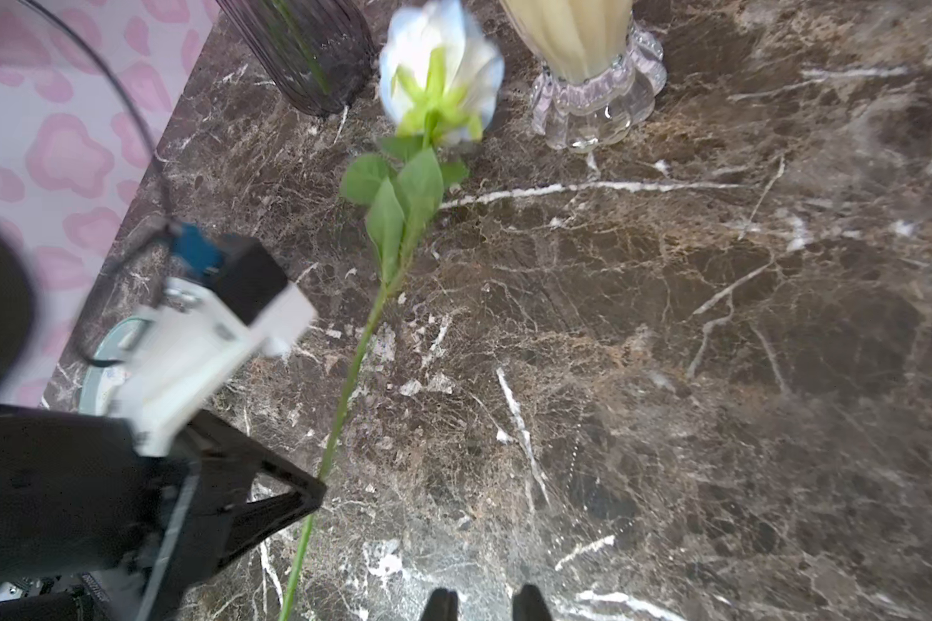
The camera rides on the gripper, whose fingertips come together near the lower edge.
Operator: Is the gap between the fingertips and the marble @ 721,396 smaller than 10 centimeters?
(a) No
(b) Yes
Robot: (a)
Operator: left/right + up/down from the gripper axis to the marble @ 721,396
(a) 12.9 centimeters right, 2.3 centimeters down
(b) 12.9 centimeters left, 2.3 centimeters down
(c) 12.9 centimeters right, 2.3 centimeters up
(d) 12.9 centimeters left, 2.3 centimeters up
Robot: (a)
